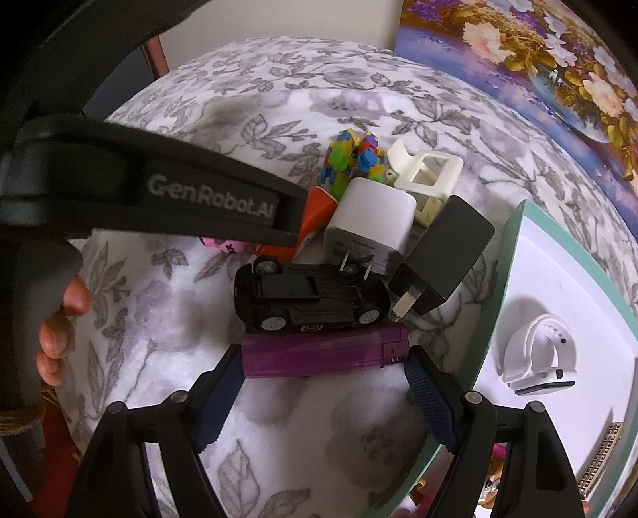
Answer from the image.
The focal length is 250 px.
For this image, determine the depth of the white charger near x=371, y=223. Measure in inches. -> 5 in
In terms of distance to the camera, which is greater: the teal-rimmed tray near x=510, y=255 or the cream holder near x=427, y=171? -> The cream holder
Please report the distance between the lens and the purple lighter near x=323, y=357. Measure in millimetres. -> 109 mm
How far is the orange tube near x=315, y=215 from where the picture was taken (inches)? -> 5 in
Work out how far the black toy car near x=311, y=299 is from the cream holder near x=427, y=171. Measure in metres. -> 0.11 m
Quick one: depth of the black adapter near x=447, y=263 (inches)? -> 4 in
